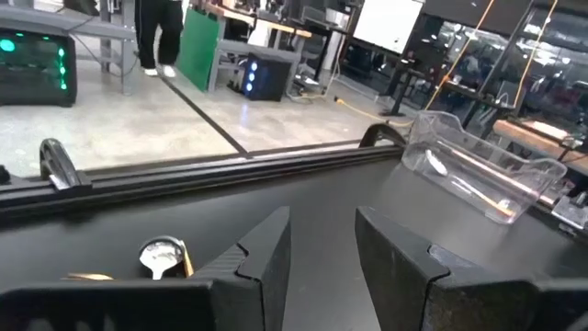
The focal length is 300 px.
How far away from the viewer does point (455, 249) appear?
0.390m

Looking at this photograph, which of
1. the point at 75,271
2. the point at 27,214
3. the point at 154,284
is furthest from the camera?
the point at 27,214

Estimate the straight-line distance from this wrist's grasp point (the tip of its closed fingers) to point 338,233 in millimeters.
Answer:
249

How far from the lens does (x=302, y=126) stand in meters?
3.116

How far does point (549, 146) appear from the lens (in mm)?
1507

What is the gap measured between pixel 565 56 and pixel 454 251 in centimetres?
404.2

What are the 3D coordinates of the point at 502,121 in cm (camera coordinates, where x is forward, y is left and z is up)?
(165.0, -114.8, 26.1)

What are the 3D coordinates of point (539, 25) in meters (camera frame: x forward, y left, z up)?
(3.330, -2.744, 1.618)

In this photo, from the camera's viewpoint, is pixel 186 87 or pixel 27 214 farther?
pixel 186 87

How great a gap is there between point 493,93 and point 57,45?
13.698ft

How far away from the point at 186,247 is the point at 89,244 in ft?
0.244

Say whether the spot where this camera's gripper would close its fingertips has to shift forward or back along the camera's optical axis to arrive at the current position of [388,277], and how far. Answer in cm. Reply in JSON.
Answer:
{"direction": "back", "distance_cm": 3.2}

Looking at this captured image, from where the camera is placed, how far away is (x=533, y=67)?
3.295 metres

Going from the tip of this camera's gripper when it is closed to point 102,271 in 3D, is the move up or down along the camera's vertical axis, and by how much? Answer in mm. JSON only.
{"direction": "down", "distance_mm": 59}

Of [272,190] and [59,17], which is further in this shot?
[59,17]

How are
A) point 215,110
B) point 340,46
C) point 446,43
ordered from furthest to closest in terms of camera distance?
point 340,46
point 446,43
point 215,110

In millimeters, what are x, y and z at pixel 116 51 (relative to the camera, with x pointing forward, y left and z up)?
(2626, 1610, 1046)

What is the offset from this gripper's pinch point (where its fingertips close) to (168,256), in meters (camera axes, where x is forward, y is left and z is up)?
(0.129, 0.114, -0.051)

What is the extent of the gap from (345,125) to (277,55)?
113.0cm

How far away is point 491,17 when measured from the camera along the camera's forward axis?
3562 millimetres

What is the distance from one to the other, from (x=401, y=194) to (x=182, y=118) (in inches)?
90.99

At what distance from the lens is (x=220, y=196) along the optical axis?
347mm

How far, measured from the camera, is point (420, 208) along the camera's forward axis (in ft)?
1.522

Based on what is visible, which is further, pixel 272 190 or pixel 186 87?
pixel 186 87

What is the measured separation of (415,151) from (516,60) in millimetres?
3781

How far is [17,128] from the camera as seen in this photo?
1713 mm

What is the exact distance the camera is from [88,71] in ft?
9.026
